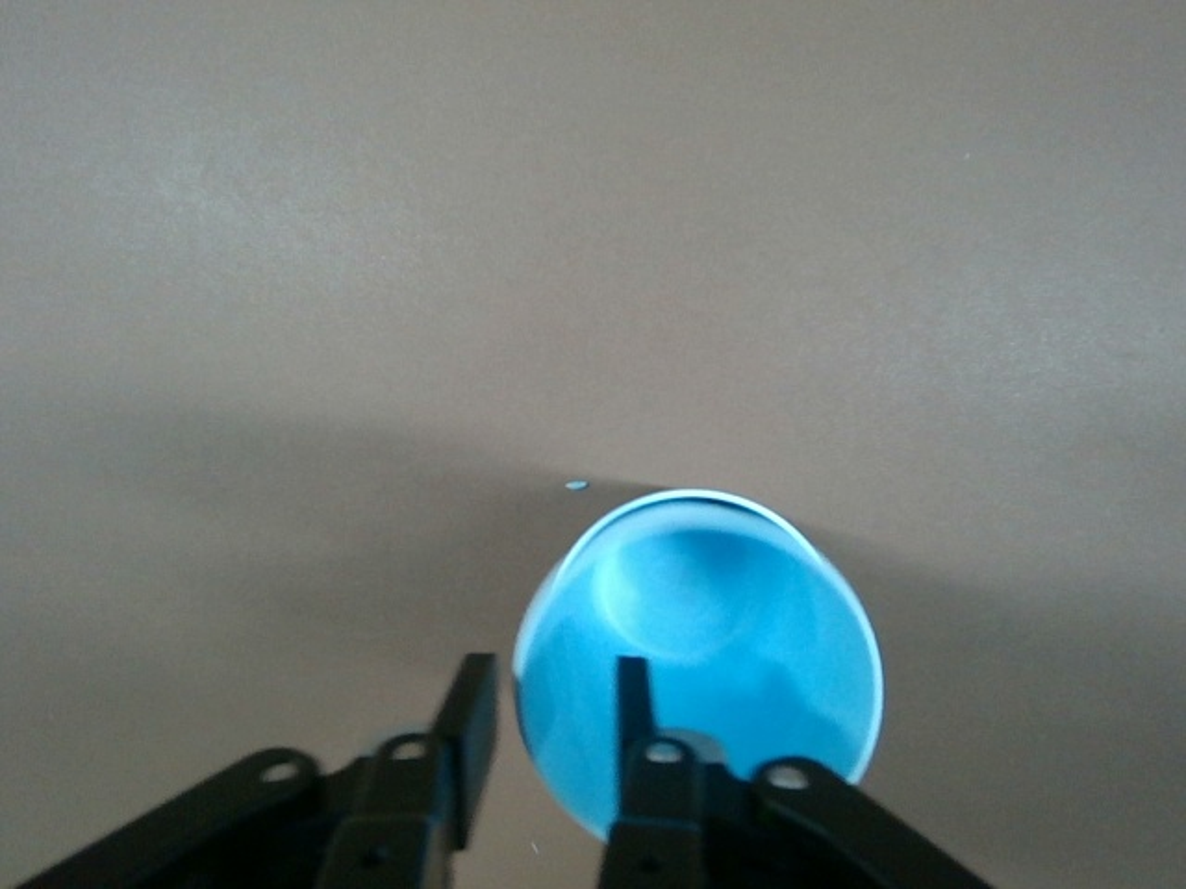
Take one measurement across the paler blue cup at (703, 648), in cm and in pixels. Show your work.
Actual span: about 9.5 cm
Edges: (517, 691), (862, 612)
Span in pixels = sqrt((862 - 517)^2 + (691 - 612)^2) = 354 px
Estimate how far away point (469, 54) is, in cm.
25.5
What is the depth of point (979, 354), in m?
0.248
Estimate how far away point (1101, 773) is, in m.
0.256
